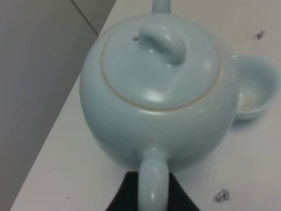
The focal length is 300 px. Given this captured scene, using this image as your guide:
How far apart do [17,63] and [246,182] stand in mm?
325

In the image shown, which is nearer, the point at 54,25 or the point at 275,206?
the point at 275,206

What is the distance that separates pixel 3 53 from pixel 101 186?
9.09 inches

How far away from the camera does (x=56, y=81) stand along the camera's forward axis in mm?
456

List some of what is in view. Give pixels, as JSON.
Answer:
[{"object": "teapot", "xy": [155, 89]}]

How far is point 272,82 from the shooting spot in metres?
0.249

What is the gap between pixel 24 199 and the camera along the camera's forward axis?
30.4 centimetres

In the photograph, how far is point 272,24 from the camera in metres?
0.294

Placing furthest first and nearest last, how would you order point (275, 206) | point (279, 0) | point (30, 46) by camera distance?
point (30, 46), point (279, 0), point (275, 206)

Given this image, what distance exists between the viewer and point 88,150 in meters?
0.303

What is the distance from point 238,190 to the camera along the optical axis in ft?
0.775

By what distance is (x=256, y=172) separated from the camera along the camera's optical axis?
0.779 ft

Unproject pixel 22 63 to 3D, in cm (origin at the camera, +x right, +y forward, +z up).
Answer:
(-16.2, 41.0, 5.7)

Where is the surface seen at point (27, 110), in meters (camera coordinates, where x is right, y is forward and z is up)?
(-0.160, 0.422, -0.007)

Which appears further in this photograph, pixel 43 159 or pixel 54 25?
pixel 54 25

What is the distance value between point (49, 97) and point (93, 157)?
18.9 centimetres

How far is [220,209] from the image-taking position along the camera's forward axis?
234 mm

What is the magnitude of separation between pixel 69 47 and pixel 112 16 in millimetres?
106
